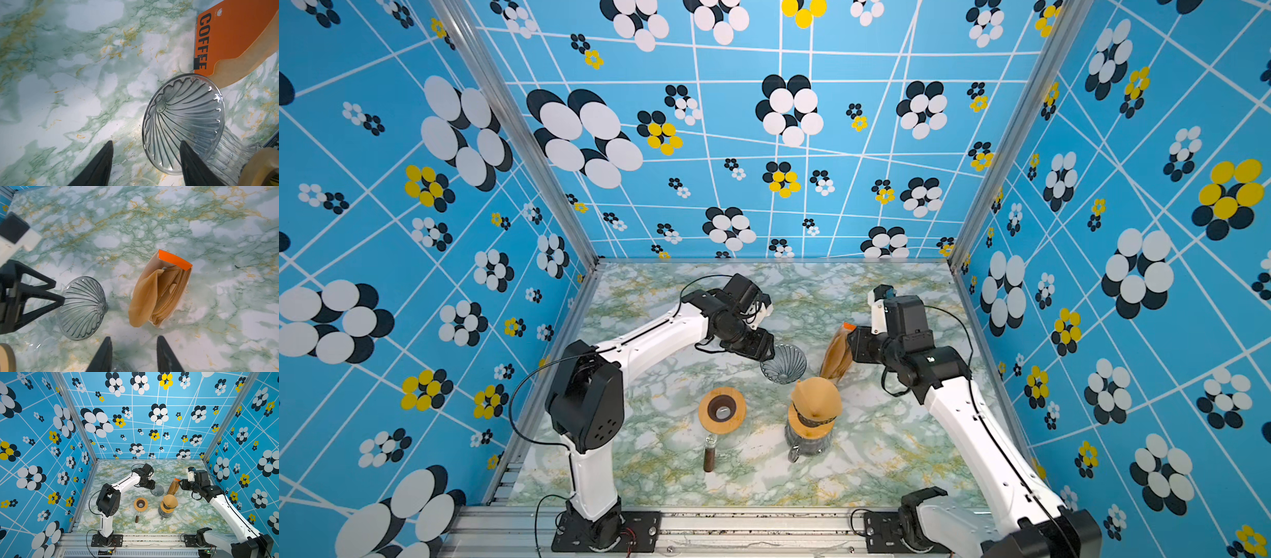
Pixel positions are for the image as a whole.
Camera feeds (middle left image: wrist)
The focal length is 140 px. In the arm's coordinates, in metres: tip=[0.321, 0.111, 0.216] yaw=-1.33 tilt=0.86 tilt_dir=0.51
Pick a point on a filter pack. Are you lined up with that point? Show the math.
Filter pack: at (160, 292)
Where the gripper would land if lowered vertically: (163, 327)
Error right in the image ≈ 0.008 m, ignoring height (the point only appears left of the landing spot because of the viewpoint)
Error up in the image ≈ 0.053 m
Image right, in the arm's axes = (cos(yaw), sin(yaw)) = (cos(-1.33), sin(-1.33)) = (0.238, -0.971)
Image up, in the arm's axes = (-sin(yaw), cos(yaw)) = (0.971, 0.238)
Move = error right * image right + error up * image up = 0.008 * (0.238, -0.971) + 0.053 * (0.971, 0.238) = (0.053, 0.005) m
Goal = tip + move = (0.321, 0.111) + (0.053, 0.005) = (0.374, 0.116) m
Distance to move = sqrt(0.053^2 + 0.005^2) = 0.053 m
Lined up (within 0.02 m)? 0.053 >= 0.02, so no
